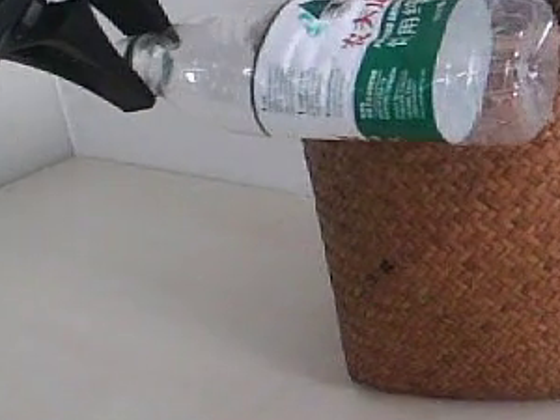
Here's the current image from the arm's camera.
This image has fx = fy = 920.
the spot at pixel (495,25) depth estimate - 0.36 m.
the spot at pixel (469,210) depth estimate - 0.50 m.
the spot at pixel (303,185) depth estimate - 0.97 m.
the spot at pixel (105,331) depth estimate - 0.76 m.
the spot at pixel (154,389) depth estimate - 0.66 m.
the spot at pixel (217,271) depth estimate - 0.83 m.
